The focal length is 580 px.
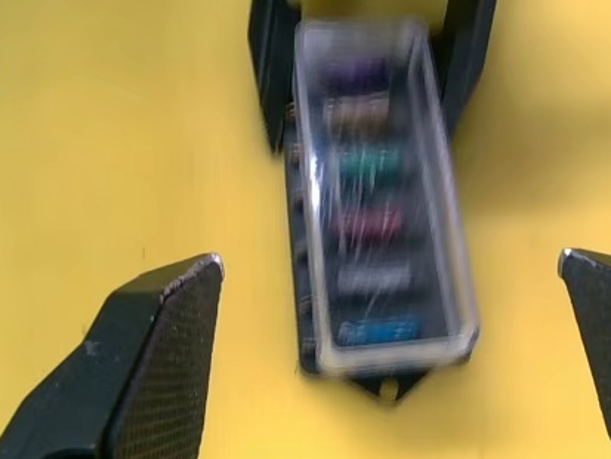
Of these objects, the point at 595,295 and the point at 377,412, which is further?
the point at 377,412

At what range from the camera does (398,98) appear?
0.581 feet

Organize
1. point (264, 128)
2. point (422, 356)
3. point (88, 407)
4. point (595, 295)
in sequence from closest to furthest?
point (88, 407) → point (595, 295) → point (422, 356) → point (264, 128)

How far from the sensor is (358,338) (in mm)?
155

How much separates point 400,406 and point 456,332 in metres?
0.032

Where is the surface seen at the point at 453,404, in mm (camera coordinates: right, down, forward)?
(41, 49, 161)

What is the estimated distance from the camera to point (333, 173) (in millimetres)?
172

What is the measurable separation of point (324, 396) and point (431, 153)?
7.8 cm

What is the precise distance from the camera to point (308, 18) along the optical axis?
8.38 inches

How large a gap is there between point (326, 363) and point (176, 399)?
0.256ft

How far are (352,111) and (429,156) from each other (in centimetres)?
2.8

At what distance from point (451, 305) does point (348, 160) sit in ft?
0.172

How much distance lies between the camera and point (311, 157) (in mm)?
172

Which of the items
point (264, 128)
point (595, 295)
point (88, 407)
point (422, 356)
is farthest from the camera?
point (264, 128)

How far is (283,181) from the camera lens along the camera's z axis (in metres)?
0.195

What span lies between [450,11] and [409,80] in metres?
0.034

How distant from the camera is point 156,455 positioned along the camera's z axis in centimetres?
7.0

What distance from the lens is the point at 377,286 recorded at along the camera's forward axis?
16.2cm

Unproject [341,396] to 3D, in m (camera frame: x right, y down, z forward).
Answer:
(0.011, 0.049, 0.171)

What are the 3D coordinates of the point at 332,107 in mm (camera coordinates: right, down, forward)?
(8, -38, 179)

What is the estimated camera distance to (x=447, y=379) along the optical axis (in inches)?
6.52

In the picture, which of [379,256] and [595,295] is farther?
[379,256]
